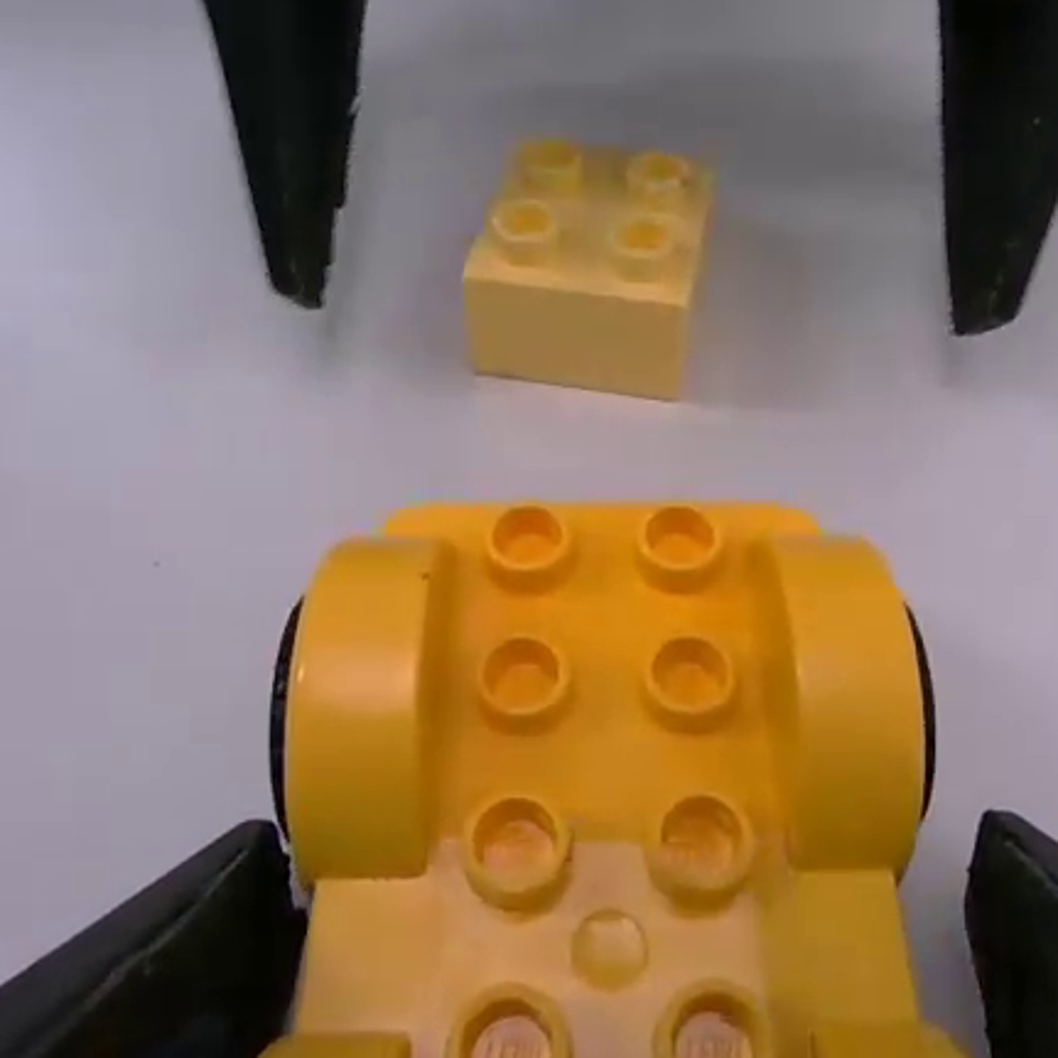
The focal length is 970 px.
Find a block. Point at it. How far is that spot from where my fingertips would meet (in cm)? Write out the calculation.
Where the fingertips would meet: pixel (631, 872), depth: about 9.5 cm
Block: pixel (585, 288), depth: about 13.3 cm
Forward = object depth - fingertip depth = 13.3 - 9.5 = 3.8 cm
Right of the fingertips: about -0.6 cm
Down from the fingertips: about -6.7 cm
Straight-line distance = sqrt(forward^2 + right^2 + down^2) = sqrt(3.8^2 + (-0.6)^2 + (-6.7)^2) = 7.7 cm
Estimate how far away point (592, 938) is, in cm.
8.0
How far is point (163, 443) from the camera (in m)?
0.14
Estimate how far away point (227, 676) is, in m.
0.12
